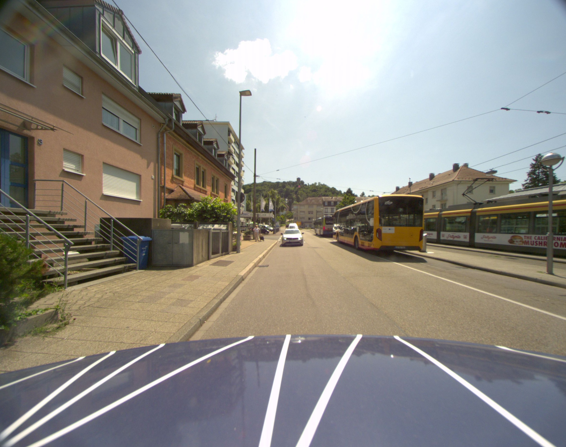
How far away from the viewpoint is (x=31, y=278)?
2530 mm

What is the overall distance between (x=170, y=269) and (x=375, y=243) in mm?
9268

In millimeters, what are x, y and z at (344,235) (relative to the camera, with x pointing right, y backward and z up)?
(5127, -17462, -1078)

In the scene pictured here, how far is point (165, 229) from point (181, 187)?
7.53 meters

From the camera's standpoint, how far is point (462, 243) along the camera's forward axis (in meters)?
15.7

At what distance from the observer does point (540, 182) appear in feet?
249

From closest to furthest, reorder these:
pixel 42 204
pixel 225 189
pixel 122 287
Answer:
pixel 122 287, pixel 42 204, pixel 225 189

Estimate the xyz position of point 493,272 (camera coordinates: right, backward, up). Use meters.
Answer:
(7.70, -7.39, -1.79)

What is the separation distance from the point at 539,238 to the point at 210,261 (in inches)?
660

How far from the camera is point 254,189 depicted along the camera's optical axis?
23.4 metres

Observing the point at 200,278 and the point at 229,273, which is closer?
the point at 200,278

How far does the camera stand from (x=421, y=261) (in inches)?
407

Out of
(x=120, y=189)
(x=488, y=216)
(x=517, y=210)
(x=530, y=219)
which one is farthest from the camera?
(x=488, y=216)

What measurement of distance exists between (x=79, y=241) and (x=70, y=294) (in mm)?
2176

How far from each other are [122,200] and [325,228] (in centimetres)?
2441

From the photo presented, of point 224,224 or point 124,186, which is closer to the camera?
point 124,186

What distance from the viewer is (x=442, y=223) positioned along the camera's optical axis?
17887 millimetres

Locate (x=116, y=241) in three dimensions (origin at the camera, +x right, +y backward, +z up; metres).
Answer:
(-5.47, -7.04, -0.61)

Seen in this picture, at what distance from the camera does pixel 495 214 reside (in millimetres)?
13204

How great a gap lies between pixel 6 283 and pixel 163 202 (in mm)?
10841

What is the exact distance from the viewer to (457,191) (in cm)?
3826

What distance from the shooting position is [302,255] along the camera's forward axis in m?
12.3
